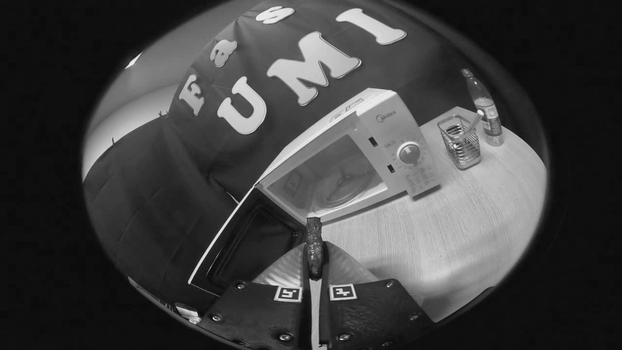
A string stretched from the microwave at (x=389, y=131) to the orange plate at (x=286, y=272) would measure 23.3 centimeters.
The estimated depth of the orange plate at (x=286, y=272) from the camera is 8.3 centimeters.
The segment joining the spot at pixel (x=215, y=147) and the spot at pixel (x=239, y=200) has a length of 47.1 centimeters.
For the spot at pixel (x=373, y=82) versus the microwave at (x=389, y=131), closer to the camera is the microwave at (x=389, y=131).
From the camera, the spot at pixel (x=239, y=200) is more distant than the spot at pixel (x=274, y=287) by 101.0 centimeters.
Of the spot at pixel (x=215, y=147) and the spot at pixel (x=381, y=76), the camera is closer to the spot at pixel (x=381, y=76).
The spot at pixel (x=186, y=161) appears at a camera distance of 86.2 centimeters.
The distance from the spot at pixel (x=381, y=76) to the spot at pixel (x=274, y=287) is 66.6 centimeters.
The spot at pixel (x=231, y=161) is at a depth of 89.5 centimeters.
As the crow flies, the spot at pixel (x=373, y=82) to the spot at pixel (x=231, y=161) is 90.3 centimeters.
